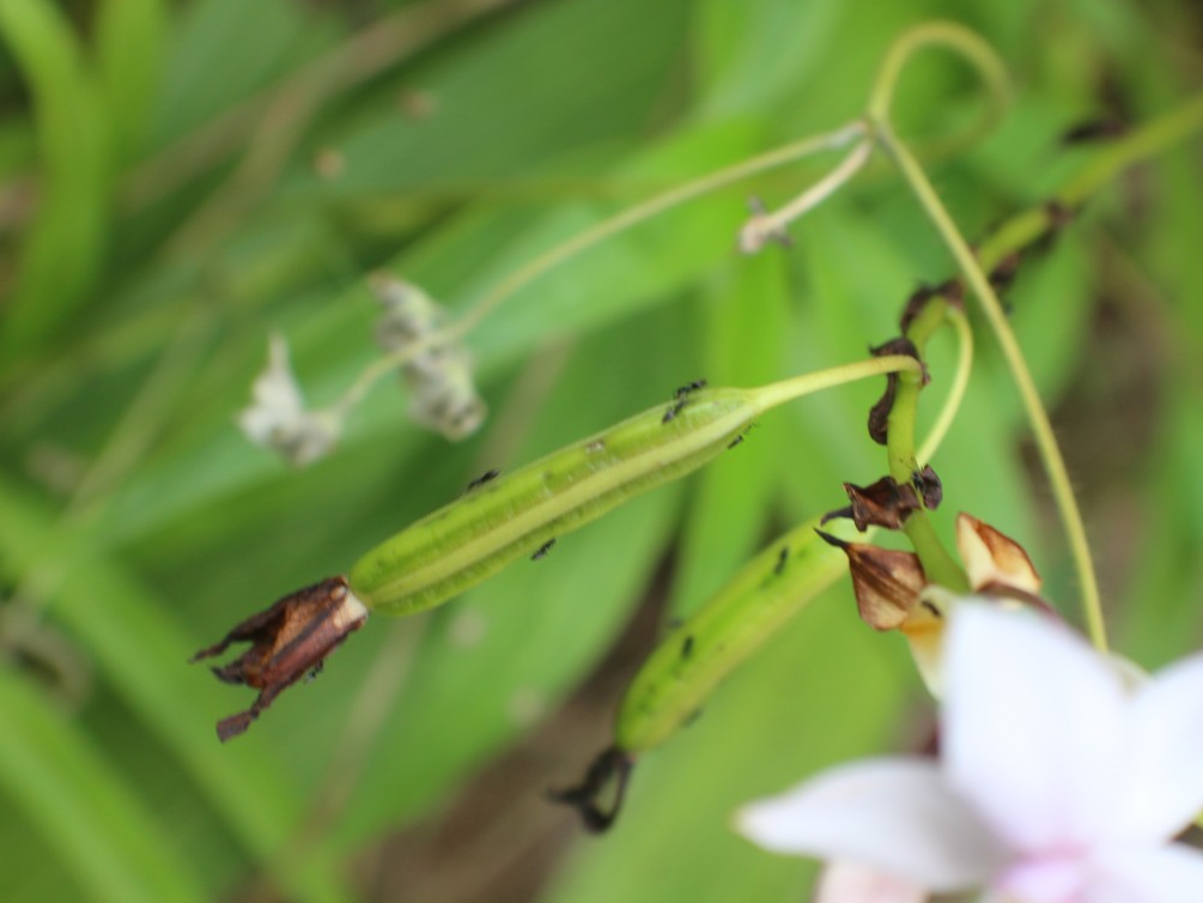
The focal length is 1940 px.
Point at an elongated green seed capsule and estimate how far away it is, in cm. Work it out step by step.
Location: (572, 491)
Edge pixels: (352, 591), (909, 357)
Span in pixels = √((909 − 352)² + (591 − 357)²) = 604 px
True span ≈ 4.7 cm
Depth = focal length × true span ÷ span in pixels = 1940 × 4.7 ÷ 604 = 15.1 cm
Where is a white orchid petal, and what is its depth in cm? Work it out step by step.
Location: (881, 823)
Edge pixels: (743, 808), (996, 843)
Span in pixels = √((996 − 743)² + (843 − 808)²) = 255 px
True span ≈ 1.7 cm
Depth = focal length × true span ÷ span in pixels = 1940 × 1.7 ÷ 255 = 12.9 cm
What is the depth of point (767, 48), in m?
0.252
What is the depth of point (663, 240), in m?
0.238
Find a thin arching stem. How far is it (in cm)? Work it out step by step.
Location: (980, 282)
Edge pixels: (906, 36), (1105, 648)
Span in pixels = √((1105 − 906)² + (648 − 36)²) = 644 px
True span ≈ 5.9 cm
Depth = focal length × true span ÷ span in pixels = 1940 × 5.9 ÷ 644 = 17.8 cm
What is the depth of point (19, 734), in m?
0.258
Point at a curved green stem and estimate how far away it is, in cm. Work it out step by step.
Location: (588, 242)
Edge pixels: (334, 406), (860, 122)
Span in pixels = √((860 − 334)² + (406 − 122)²) = 598 px
True span ≈ 6.0 cm
Depth = focal length × true span ÷ span in pixels = 1940 × 6.0 ÷ 598 = 19.5 cm
